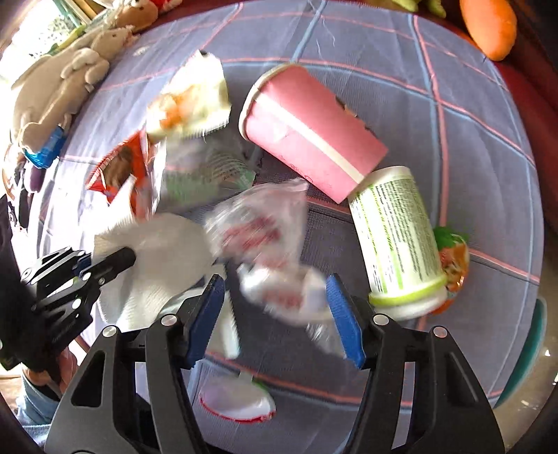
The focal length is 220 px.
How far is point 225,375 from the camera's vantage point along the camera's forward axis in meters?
0.15

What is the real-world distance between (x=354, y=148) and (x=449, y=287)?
0.398 ft

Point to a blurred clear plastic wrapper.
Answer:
(264, 230)

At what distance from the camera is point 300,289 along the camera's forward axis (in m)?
0.12

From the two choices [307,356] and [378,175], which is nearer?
[378,175]

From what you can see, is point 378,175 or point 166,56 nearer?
point 378,175

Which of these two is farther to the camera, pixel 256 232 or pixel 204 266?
pixel 204 266

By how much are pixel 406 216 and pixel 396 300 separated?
0.05 metres

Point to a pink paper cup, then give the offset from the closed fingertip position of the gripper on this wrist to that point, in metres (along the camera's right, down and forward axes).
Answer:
[307,136], offset (0.017, -0.086, -0.016)

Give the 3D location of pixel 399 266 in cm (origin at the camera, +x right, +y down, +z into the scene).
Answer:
(6.7, 2.2, 10.1)

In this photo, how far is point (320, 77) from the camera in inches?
7.28

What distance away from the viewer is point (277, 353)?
14.7 centimetres

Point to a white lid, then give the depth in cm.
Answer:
(237, 401), 13.2 cm

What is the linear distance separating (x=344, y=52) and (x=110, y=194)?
0.963 ft

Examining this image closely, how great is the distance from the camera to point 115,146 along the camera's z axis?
22.9 cm

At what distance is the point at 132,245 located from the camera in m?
0.14

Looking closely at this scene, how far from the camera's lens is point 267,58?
0.671 feet

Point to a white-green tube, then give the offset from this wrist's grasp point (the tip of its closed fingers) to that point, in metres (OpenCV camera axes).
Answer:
(398,238), offset (0.066, -0.030, -0.025)

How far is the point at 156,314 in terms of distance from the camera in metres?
0.13

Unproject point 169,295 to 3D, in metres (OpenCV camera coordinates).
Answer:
(-0.077, 0.051, 0.138)

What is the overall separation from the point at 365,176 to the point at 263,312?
11.9 cm
